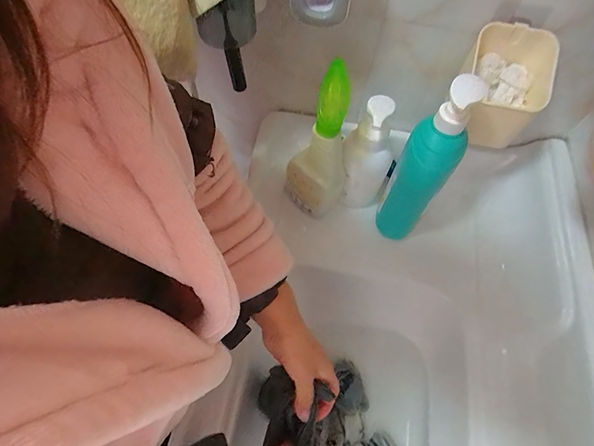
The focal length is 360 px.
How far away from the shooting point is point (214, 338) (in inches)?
9.75

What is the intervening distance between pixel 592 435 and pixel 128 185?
21.69 inches

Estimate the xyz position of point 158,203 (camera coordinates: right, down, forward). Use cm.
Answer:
(-7.1, -1.0, 18.7)

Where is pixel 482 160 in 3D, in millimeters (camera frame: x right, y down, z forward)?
(323, -108, 631)

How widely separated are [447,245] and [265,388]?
358 millimetres

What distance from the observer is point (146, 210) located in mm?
185

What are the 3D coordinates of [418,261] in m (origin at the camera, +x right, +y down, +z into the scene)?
(0.196, 0.063, 0.585)

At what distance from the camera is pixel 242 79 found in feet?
1.628

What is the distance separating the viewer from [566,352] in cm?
45.8

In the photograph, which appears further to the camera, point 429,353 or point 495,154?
point 495,154

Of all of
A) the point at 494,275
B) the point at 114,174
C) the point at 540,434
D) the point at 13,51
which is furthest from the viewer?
the point at 494,275

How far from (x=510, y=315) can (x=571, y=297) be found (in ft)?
0.258

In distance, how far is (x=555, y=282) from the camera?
1.662ft

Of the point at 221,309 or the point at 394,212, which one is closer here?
the point at 221,309

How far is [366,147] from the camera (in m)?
0.510

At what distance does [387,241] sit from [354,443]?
30.9 cm

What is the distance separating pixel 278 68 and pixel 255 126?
9.4 centimetres

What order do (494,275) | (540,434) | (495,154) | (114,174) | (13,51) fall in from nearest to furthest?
1. (13,51)
2. (114,174)
3. (540,434)
4. (494,275)
5. (495,154)

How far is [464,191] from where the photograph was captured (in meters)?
0.616

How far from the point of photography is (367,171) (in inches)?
21.42

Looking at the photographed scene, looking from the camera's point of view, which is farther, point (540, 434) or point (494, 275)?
point (494, 275)

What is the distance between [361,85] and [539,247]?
0.366 meters

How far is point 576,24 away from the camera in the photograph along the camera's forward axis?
0.416 m
